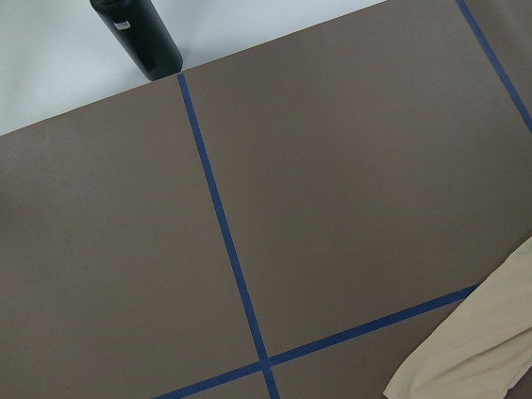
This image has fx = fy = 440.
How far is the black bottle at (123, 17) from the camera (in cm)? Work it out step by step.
Physical span ≈ 6.8 cm
Endpoints: (107, 27), (151, 2)
Span in the image = √((151 − 107)² + (27 − 2)²) = 51 px
Distance = focal length × physical span / span in the image = 440 × 6.8 / 51 = 58.7 cm
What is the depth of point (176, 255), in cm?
53.8
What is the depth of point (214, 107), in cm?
59.2
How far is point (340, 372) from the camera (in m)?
0.483
